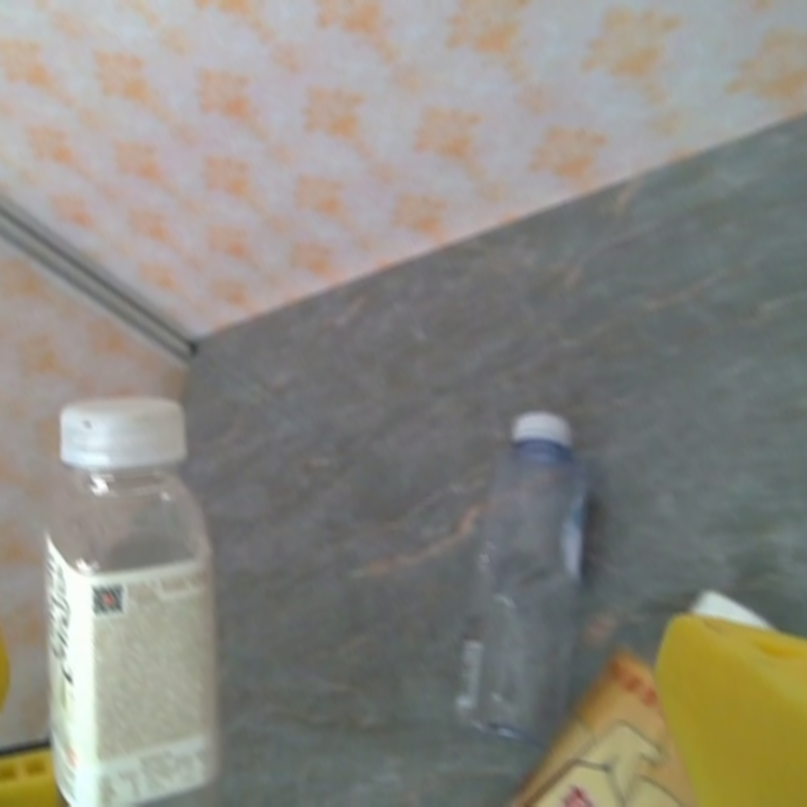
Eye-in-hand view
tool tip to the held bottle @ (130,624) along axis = 3.0 inches
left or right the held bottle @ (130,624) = left
